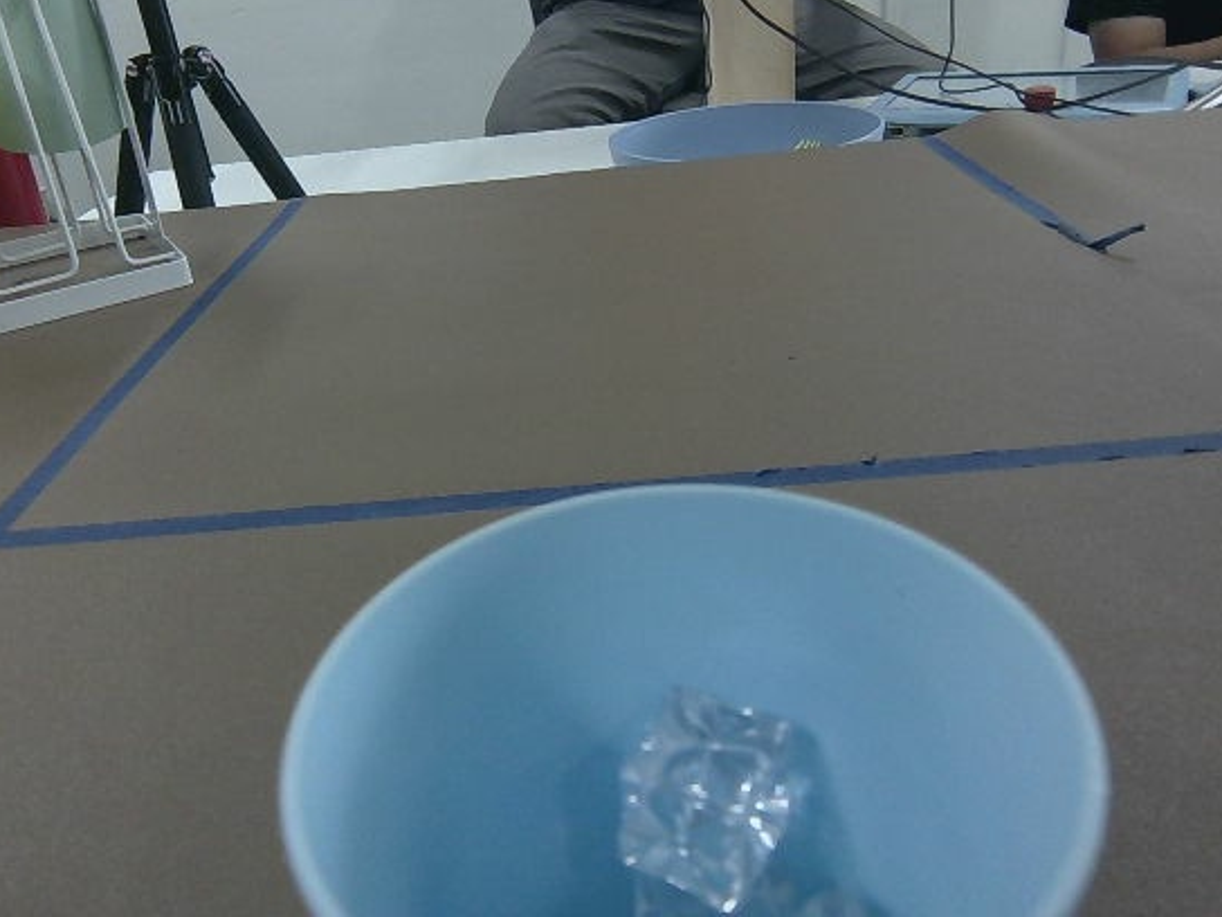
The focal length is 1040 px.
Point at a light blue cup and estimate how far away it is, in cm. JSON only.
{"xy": [472, 713], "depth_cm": 12.8}
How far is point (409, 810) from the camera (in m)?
0.118
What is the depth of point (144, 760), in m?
0.227
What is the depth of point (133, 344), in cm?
46.6
